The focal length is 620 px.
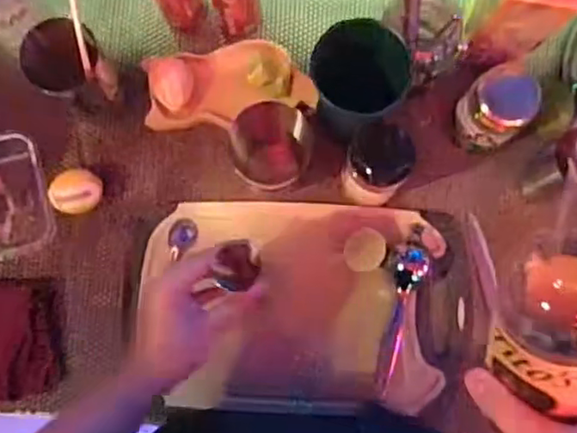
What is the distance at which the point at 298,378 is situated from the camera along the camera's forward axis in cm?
67.4

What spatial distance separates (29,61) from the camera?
63.2 cm

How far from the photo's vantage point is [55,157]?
30.13 inches

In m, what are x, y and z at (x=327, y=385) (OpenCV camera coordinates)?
(0.042, 0.184, 0.676)

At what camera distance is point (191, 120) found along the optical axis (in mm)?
763

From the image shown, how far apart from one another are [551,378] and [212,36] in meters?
0.601

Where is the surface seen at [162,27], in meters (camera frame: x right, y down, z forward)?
(-0.163, -0.244, 0.801)

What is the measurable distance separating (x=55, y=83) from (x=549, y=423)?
550 mm

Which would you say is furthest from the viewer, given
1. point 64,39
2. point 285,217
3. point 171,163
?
point 171,163

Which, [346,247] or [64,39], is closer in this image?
[64,39]

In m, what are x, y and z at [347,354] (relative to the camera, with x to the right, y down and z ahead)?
(0.066, 0.152, 0.685)

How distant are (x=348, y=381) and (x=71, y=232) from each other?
36.5cm

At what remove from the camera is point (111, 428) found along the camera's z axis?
55.8cm

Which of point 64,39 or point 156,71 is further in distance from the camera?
point 156,71

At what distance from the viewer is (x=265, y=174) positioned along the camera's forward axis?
26.26 inches

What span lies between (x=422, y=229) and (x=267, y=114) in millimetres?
232

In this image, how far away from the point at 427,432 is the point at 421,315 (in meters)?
0.128

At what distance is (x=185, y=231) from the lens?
28.94 inches

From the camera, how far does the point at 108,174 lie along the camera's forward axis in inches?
29.83

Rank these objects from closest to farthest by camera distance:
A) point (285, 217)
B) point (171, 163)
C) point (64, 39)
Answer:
point (64, 39)
point (285, 217)
point (171, 163)

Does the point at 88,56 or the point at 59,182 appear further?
the point at 59,182

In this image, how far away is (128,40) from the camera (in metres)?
0.798

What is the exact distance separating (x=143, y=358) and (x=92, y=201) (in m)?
0.235
